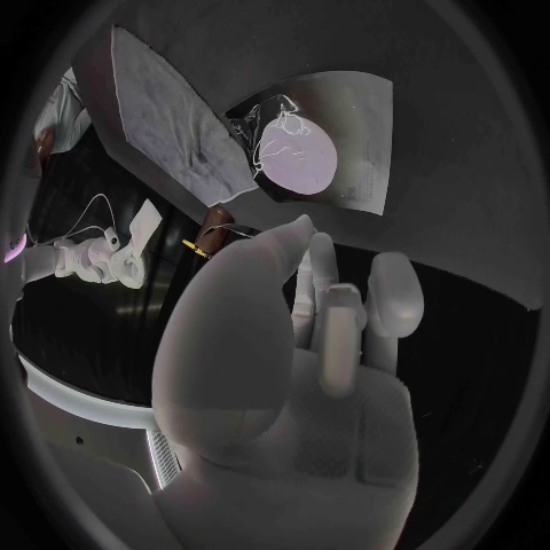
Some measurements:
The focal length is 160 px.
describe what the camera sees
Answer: A pale robot hand reaches toward a table holding a cloth, a round pinkish disc with white string on a dark sheet, and a small brown cylinder, with another pale robotic hand at the left.
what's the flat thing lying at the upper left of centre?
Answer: It's a grey cloth, like a small towel.
is point (237,195) closer than 0.1 m to the camera
(yes/no)
Answer: no
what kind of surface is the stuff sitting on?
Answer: a dark grey tabletop
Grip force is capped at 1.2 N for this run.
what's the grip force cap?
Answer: The grip force cap is 1.2 N.
